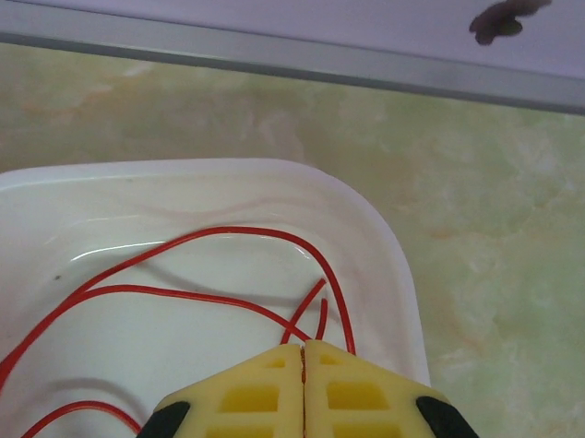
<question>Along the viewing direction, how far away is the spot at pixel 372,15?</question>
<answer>20.8 cm</answer>
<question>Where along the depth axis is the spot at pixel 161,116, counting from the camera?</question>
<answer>18.8 cm</answer>
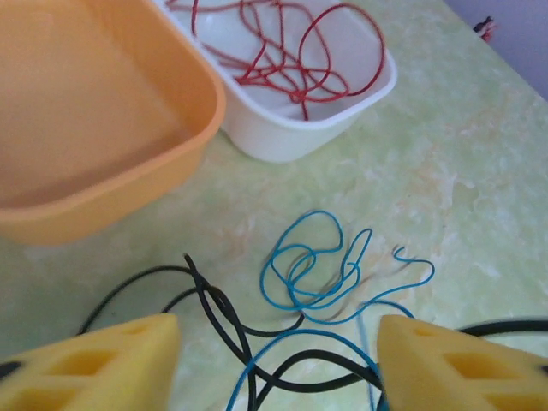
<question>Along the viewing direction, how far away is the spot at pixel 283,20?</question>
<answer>35.0 cm</answer>
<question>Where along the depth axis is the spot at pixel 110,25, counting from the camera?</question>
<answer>27.7 cm</answer>
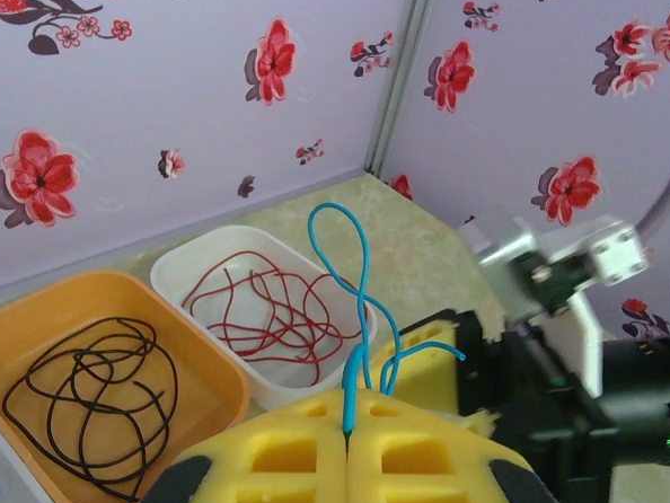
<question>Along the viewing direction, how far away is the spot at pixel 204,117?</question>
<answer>60.3 cm</answer>
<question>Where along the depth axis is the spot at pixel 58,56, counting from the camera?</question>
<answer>44.5 cm</answer>
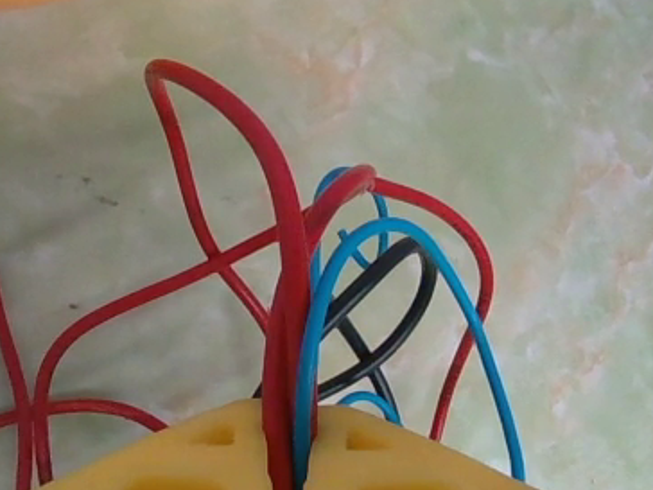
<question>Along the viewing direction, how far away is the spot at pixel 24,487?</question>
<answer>16.9 cm</answer>
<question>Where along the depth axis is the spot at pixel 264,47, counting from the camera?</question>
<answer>22.5 cm</answer>
